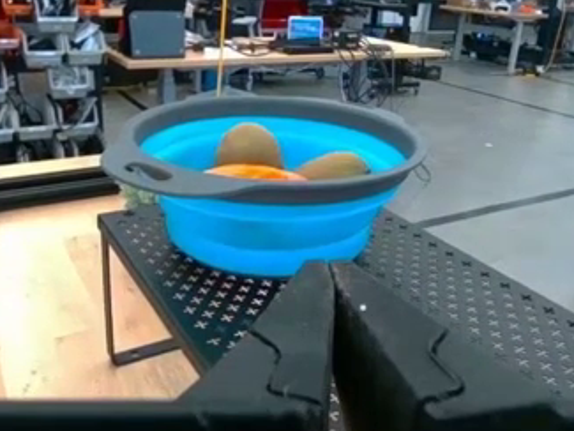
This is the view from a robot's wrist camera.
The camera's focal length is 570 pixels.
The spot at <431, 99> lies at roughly 5.49 metres from the camera.
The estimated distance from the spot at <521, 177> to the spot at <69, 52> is 2.78 metres.
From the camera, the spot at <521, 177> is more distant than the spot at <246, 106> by 3.18 metres.
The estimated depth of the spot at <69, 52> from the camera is 2.20 metres.
